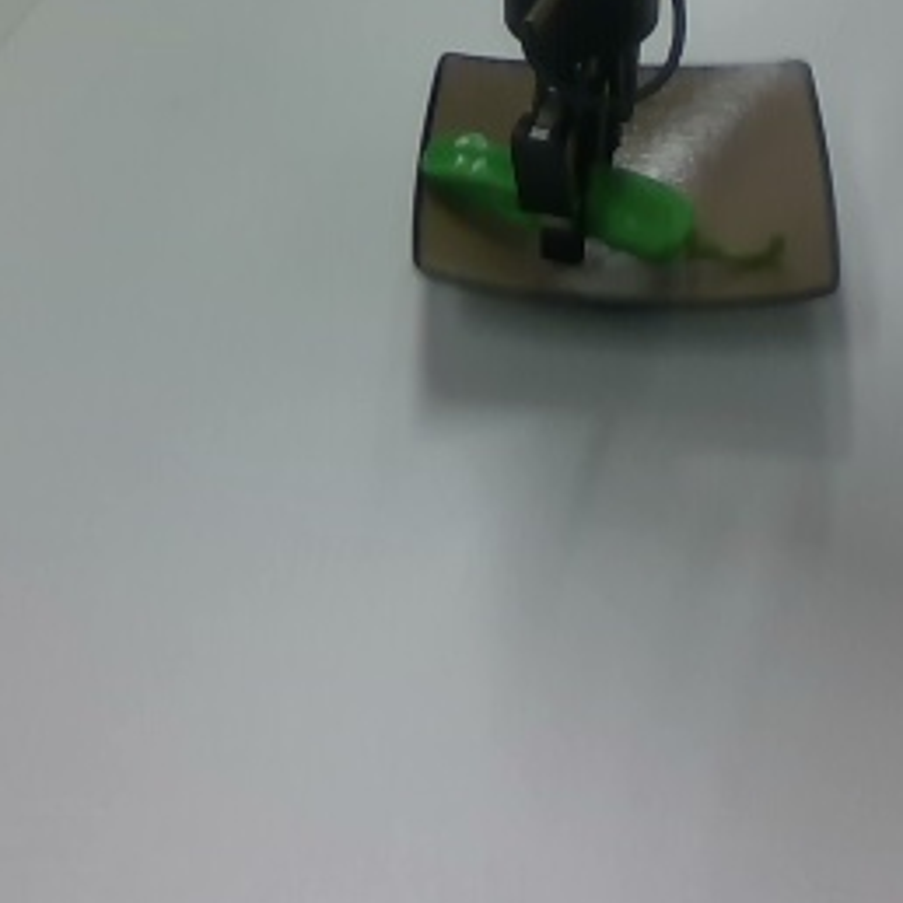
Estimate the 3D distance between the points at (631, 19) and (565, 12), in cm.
3.2
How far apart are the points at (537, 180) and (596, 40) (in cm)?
7.4
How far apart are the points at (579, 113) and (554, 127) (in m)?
0.021
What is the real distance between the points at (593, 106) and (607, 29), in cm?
5.1
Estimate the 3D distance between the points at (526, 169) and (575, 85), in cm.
4.6
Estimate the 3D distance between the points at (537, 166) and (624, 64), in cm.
7.4
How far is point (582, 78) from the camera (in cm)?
101.4
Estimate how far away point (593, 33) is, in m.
0.997
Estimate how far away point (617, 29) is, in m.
0.998
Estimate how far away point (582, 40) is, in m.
0.999
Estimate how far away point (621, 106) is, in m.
1.071
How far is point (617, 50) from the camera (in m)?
1.004
